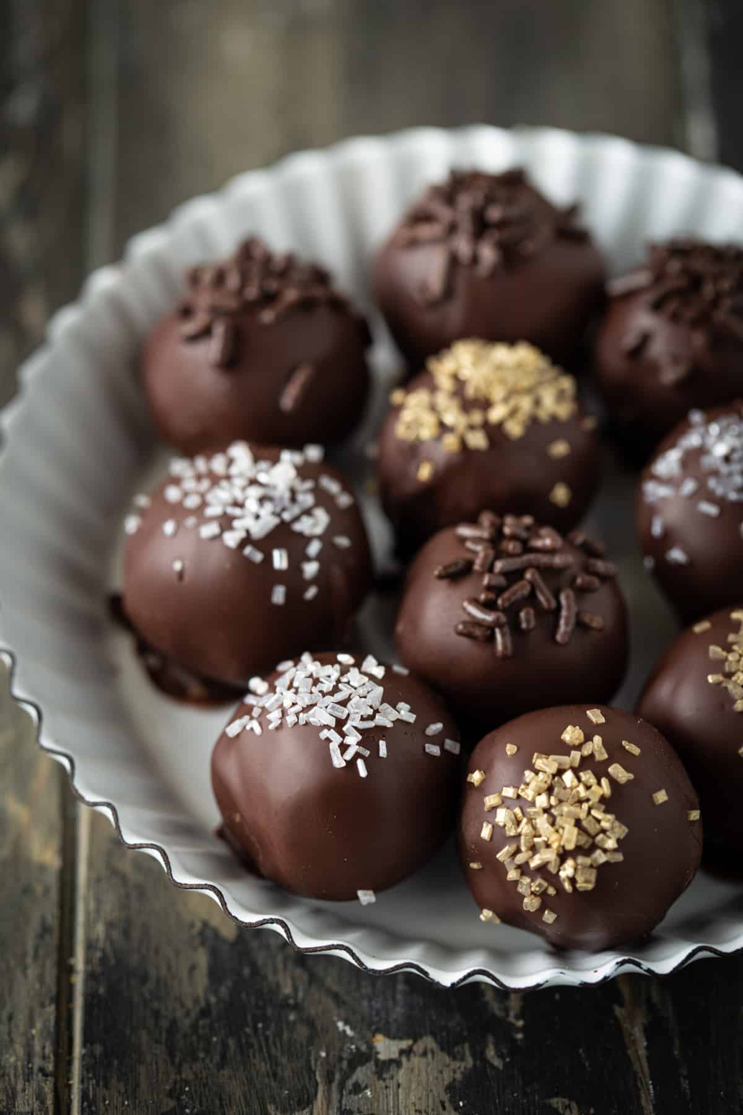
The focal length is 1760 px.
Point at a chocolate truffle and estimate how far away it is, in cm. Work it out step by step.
Location: (245, 560)
Endpoints: (127, 613), (356, 508)
Span in the image = sqrt((356 - 127)^2 + (613 - 508)^2) = 252 px
True span: about 3.4 cm
Distance = focal length * true span / span in the image = 1760 * 3.4 / 252 = 23.7 cm
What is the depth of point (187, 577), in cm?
23.6
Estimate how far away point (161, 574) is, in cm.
23.8
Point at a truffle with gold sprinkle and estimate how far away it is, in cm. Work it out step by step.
Location: (578, 827)
Endpoints: (509, 723), (652, 930)
Span in the image = sqrt((652 - 509)^2 + (930 - 723)^2) = 252 px
True span: about 3.0 cm
Distance = focal length * true span / span in the image = 1760 * 3.0 / 252 = 21.0 cm
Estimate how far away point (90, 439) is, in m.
0.275
